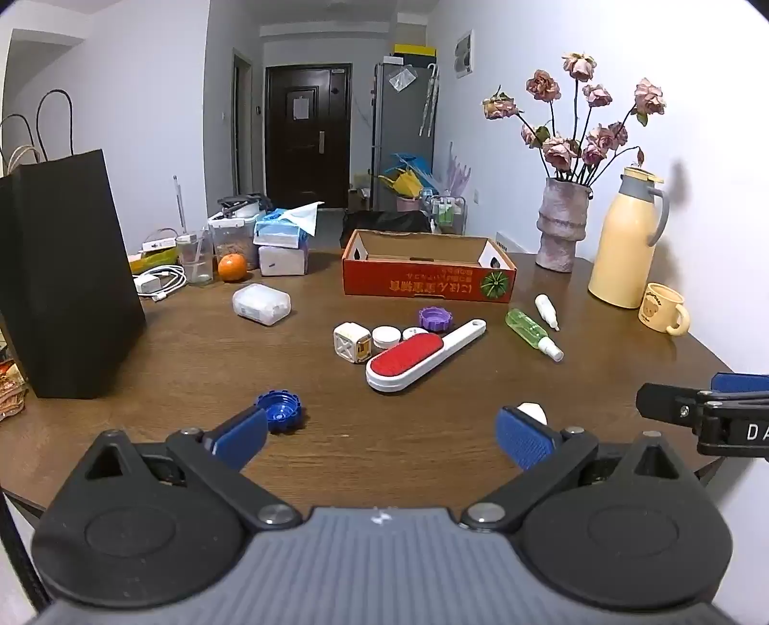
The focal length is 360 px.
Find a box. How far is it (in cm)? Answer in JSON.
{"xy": [380, 263], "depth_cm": 64.8}
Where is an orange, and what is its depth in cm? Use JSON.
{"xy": [233, 268], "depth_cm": 71.0}
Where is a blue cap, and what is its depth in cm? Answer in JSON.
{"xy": [281, 406], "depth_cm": 38.9}
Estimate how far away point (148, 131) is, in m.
2.198
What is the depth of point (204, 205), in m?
2.619
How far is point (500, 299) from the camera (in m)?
0.677
